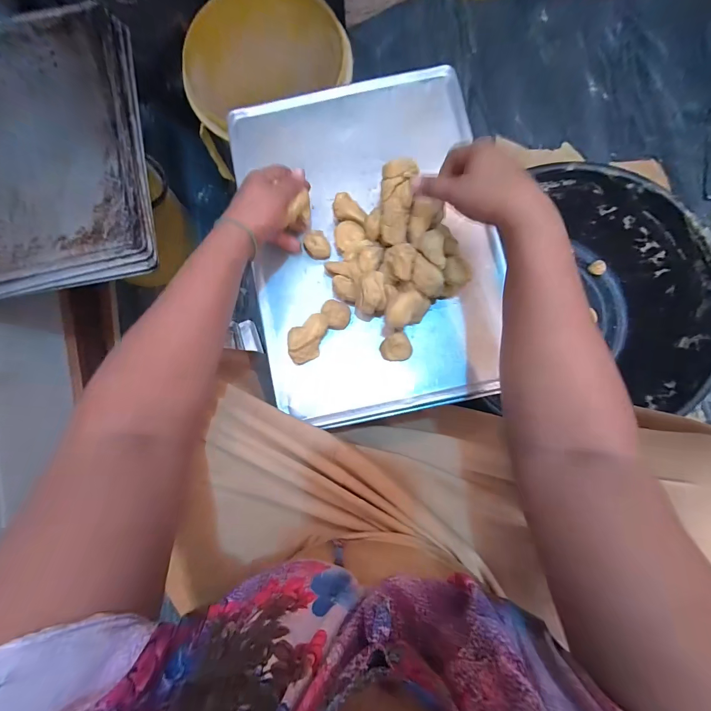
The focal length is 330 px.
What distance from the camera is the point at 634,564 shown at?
0.196 metres

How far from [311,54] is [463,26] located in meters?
0.552

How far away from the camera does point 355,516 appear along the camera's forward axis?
37.1 centimetres

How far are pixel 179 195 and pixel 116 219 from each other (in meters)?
0.354

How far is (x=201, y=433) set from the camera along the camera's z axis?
32.6 centimetres

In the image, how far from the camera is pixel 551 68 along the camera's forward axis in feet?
2.838

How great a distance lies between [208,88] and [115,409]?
1.979 ft

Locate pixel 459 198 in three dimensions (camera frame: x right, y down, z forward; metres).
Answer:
(0.100, -0.150, 0.312)

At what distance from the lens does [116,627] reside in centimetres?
16.1

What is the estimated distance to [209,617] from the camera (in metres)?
0.227

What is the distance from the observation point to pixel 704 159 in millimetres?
818

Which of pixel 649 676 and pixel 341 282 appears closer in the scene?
pixel 649 676

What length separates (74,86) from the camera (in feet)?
1.706

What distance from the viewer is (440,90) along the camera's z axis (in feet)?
1.509

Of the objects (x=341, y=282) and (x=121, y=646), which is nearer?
(x=121, y=646)

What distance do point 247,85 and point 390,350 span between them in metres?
0.566

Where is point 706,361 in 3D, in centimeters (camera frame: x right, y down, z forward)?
(69.3, 1.3, 64.6)

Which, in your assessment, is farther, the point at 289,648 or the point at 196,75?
the point at 196,75

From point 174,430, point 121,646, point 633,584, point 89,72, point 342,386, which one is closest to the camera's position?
point 121,646

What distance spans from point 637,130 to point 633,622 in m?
1.115

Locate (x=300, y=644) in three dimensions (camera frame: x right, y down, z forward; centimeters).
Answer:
(-3.5, 18.3, 20.8)

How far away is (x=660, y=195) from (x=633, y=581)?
0.779 m

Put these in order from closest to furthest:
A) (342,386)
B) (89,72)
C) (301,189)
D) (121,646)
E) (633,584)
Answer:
(121,646)
(633,584)
(301,189)
(342,386)
(89,72)
